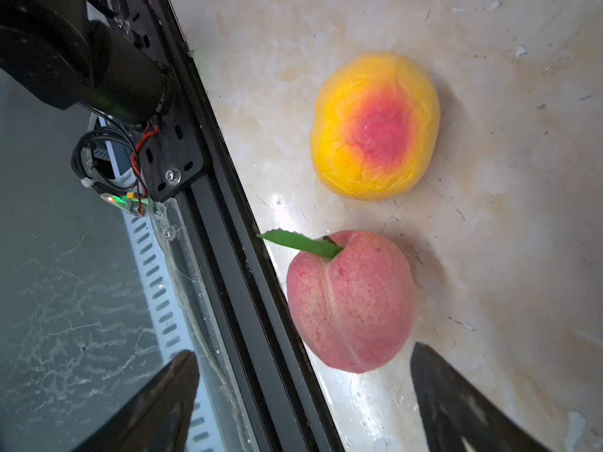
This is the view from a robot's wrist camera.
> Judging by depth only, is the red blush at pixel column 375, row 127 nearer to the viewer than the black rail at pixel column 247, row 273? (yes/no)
Yes.
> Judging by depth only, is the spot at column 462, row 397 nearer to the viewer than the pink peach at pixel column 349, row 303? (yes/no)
Yes.
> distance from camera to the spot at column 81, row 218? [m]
0.305 m.
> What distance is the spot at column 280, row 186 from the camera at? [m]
0.217 m.
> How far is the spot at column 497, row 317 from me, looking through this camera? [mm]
161 mm.
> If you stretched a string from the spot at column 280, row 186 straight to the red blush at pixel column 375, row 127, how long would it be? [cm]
11.0 cm.
